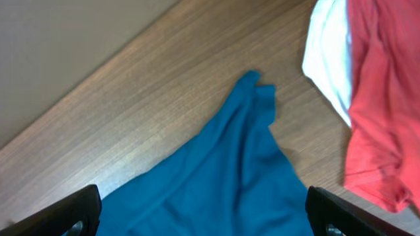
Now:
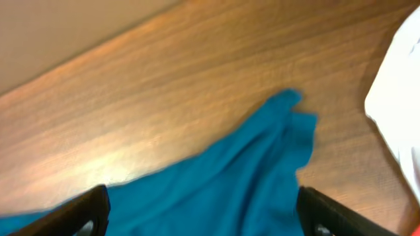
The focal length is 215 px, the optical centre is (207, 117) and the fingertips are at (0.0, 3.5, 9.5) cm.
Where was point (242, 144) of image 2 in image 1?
[227, 118]
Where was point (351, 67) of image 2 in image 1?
[289, 45]
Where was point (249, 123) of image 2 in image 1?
[228, 102]
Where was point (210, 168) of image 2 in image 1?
[209, 141]
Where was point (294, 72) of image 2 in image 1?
[251, 58]
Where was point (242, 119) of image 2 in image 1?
[222, 100]
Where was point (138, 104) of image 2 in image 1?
[141, 110]
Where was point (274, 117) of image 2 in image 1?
[244, 93]
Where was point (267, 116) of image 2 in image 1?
[239, 93]
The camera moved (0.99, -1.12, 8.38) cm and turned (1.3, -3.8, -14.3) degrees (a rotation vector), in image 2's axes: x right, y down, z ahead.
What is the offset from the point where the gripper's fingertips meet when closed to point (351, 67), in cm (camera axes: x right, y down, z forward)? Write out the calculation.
Same point in image 1: (289, 45)
Lens distortion: small
Corrected for the turn = (289, 45) rotated by (-1.3, 3.8, 14.3) degrees = (320, 73)
Parallax in x = 320 - 351 = -31 px
Pixels from centre = 320 - 207 = 113 px
Depth = (focal length * move right - pixels from centre * move ahead) / parallax = (215 * 0.99 - 113 * 8.38) / (-31) = (212.85 - 946.94) / (-31) = -734.09 / (-31) = 23.7 cm
Right of the camera ~ 16.1 cm
Down from the camera ~ -5.6 cm
Offset = (right, down, depth) - fingertips = (16.1, -5.6, 23.7) - (0.0, 3.5, 9.5) = (16.1, -9.1, 14.2) cm
Between the fingers? no
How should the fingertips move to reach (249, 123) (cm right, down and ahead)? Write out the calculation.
Same point in image 1: (228, 102)
Lens distortion: small
Corrected for the turn = (228, 102) rotated by (-1.3, 3.8, 14.3) degrees = (245, 114)
Parallax in y = 114 - 123 = -9 px, too small to triangulate
Estimated depth ~ 23.6 cm
Right of the camera = (x - centre x) * depth / focal length = (249 - 207) * 23.6 / 215 = 4.6 cm
Down from the camera = (y - centre y) * depth / focal length = (123 - 117) * 23.6 / 215 = 0.7 cm
Offset = (right, down, depth) - fingertips = (4.6, 0.7, 23.6) - (0.0, 3.5, 9.5) = (4.6, -2.8, 14.1) cm
Between the fingers? no
